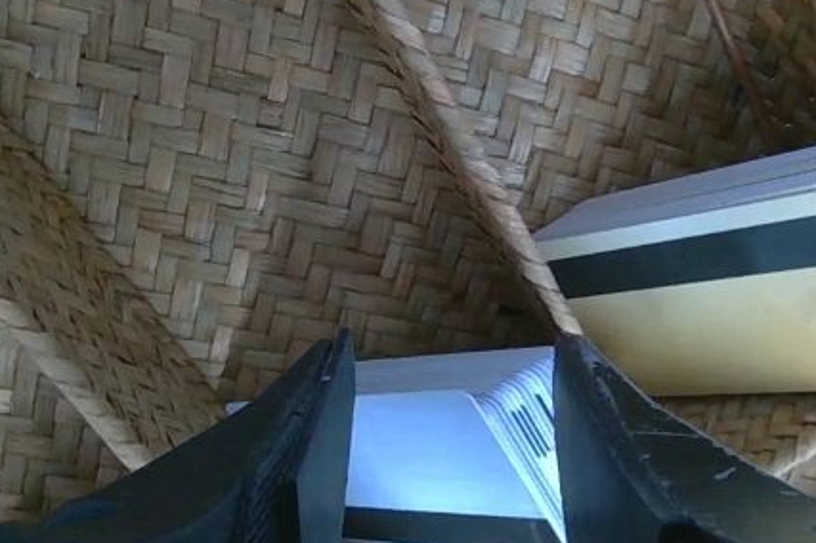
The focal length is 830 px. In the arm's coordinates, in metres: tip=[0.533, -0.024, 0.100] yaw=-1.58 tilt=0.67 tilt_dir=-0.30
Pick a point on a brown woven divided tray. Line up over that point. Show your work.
Brown woven divided tray: pixel (136, 77)
Spot straight below the gripper: (387, 256)
Gap right in the picture ≈ -0.060 m
Gap up in the picture ≈ 0.048 m
Picture right, in the arm's axes = (cos(yaw), sin(yaw)) = (cos(-1.58), sin(-1.58)) = (-0.009, -1.000)
Picture up, in the arm's axes = (-sin(yaw), cos(yaw)) = (1.000, -0.009)
Move = gap right * picture right + gap up * picture up = -0.060 * (-0.009, -1.000) + 0.048 * (1.000, -0.009) = (0.049, 0.060) m
New position = tip + move = (0.533, -0.024) + (0.049, 0.060) = (0.582, 0.036) m
Distance to move = sqrt(0.049^2 + 0.060^2) = 0.077 m
Lined up before moving (within 0.02 m)? 0.077 >= 0.02, so no
